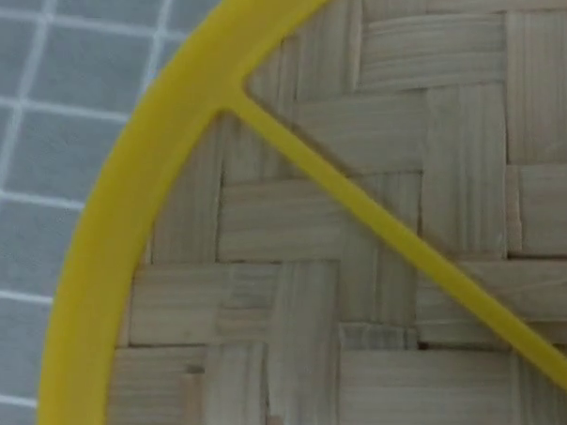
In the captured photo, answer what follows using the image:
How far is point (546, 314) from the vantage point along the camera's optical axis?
5.42 inches

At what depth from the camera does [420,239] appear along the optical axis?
0.146 meters

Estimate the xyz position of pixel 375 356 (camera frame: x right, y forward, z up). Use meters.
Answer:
(0.016, 0.144, -0.025)

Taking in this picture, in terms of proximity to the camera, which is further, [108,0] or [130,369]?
[108,0]

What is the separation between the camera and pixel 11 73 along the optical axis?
0.338 metres

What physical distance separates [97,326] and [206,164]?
3.6cm

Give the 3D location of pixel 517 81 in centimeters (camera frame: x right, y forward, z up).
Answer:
(4.2, 14.9, 2.3)

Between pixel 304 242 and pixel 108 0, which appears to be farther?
pixel 108 0

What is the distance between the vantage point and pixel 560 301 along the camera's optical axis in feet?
0.452

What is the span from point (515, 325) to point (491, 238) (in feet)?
0.052

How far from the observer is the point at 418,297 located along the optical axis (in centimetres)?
14.5

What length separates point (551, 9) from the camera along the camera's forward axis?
0.492 ft

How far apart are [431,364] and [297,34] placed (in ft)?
0.220

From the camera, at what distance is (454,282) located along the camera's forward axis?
14.2 centimetres

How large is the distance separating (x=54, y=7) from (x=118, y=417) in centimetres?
22.9

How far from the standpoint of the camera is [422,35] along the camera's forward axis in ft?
0.510

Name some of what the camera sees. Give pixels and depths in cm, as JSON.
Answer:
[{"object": "lid", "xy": [484, 217], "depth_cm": 14.5}]
